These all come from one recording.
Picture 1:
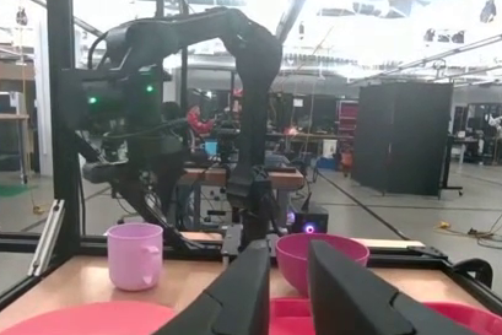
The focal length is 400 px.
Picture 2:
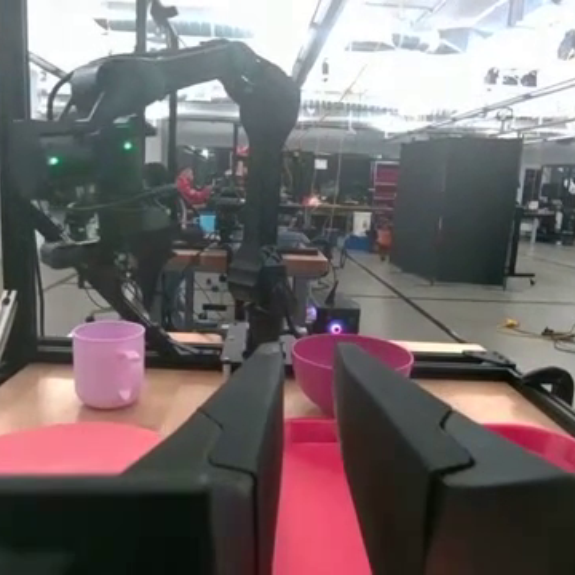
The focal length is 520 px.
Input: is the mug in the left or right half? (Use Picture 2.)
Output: Left
